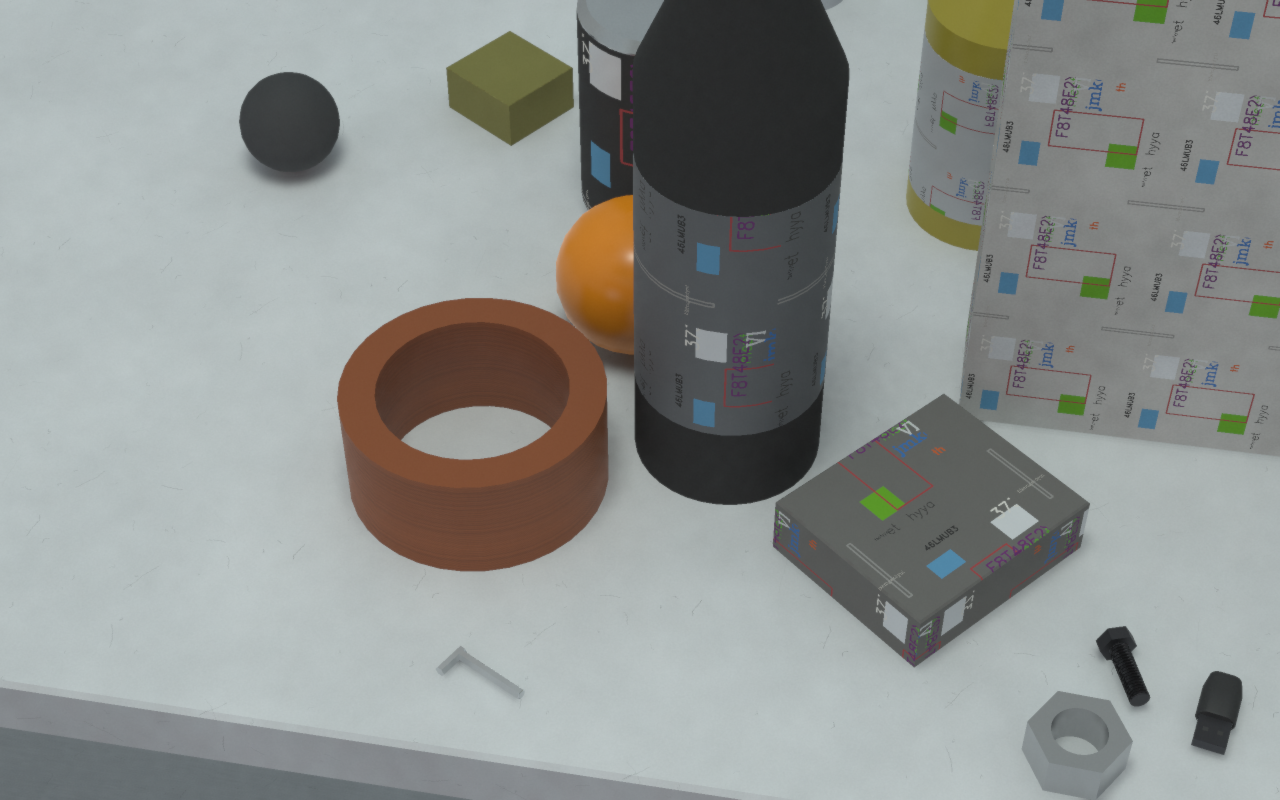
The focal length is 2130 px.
I'm wondering how far the hex key at (480, 669) is from the bolt at (1124, 662). (in centimetres) Leave out the unit.
Answer: 23.7
How far off is the box at (929, 527) from point (380, 240) in centimetres? Leave out the unit.
Answer: 30.3
farther from camera: point (916, 31) or the box at (929, 527)?
Answer: point (916, 31)
What's nearer the camera in this picture, point (380, 240) or the bolt at (1124, 662)?
Answer: bolt at (1124, 662)
How far is the hex key at (480, 669) from where the picture was taken in centimetres? Leave out the unit.
Answer: 78.9
I want the one farther from the camera, point (567, 0) or point (582, 51).
Answer: point (567, 0)
depth from camera for point (290, 708)
(in centimetres) Leave out the unit.
Answer: 78.1
